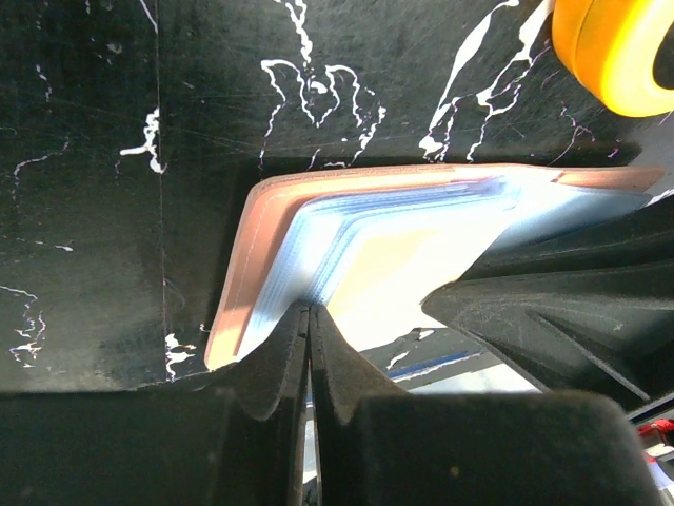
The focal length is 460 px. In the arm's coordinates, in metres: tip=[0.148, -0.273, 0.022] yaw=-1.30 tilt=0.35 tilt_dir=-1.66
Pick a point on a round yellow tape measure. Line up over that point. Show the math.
Round yellow tape measure: at (654, 53)
Spot straight below the gripper: (294, 280)
Offset right in the image ~ 0.065 m
Offset up in the image ~ 0.086 m
Image right, in the arm's axes = (cos(yaw), sin(yaw)) = (cos(-1.30), sin(-1.30)) = (0.267, -0.964)
Image up, in the arm's axes = (-sin(yaw), cos(yaw)) = (0.964, 0.267)
Move = offset right * image right + offset up * image up = 0.065 * (0.267, -0.964) + 0.086 * (0.964, 0.267) = (0.100, -0.040) m
Goal = tip + move = (0.148, -0.273) + (0.100, -0.040) = (0.248, -0.313) m
Length of the move = sqrt(0.100**2 + (-0.040)**2) = 0.108 m
Already lined up (within 0.02 m)? 0.108 >= 0.02, so no
